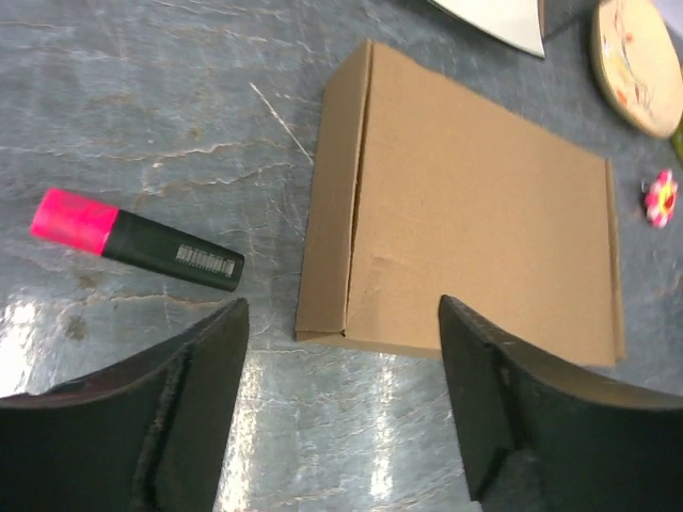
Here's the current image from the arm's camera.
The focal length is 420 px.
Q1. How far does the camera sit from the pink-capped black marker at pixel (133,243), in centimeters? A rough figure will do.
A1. Roughly 22 centimeters

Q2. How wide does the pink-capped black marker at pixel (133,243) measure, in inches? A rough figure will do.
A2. Roughly 1 inch

